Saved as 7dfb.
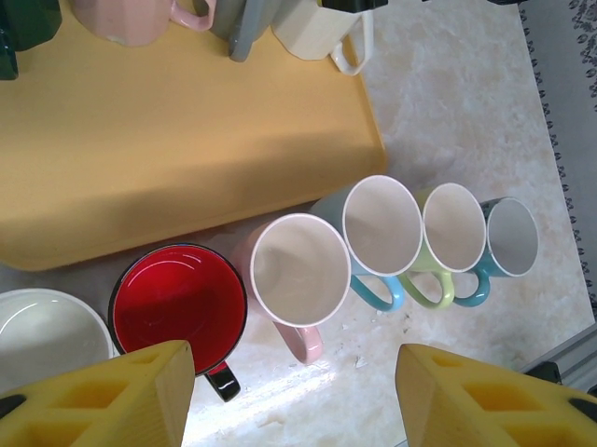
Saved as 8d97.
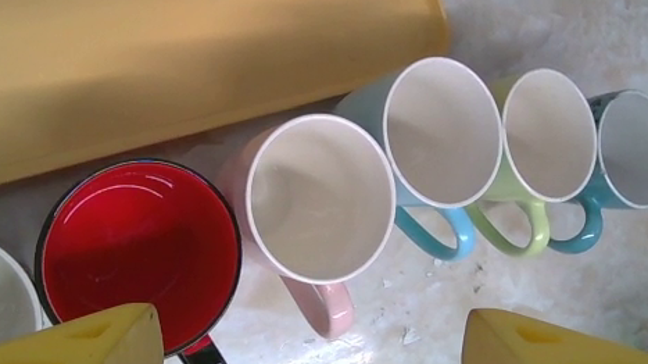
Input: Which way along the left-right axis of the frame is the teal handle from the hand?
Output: right
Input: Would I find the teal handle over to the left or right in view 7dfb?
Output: right
